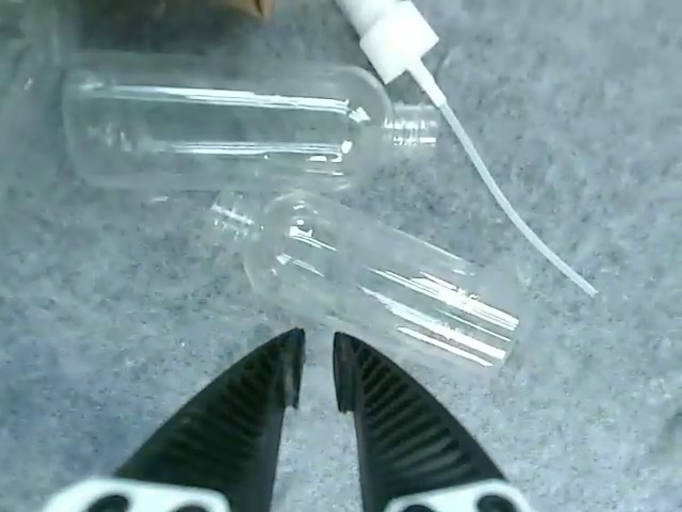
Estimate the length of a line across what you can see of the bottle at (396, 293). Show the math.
Real size ≈ 13.6 cm
Edges: (211, 217), (514, 341)
Apparent size = √((514 - 211)² + (341 - 217)²) = 327 px
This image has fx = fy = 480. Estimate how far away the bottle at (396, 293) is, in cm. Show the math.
Depth = focal length · real size / apparent size = 480 · 13.6 / 327 = 20.0 cm
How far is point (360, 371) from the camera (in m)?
0.116
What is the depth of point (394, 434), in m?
0.093
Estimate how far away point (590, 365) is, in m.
0.213
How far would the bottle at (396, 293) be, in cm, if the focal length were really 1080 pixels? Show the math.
Depth = focal length · real size / apparent size = 1080 · 13.6 / 327 = 44.9 cm
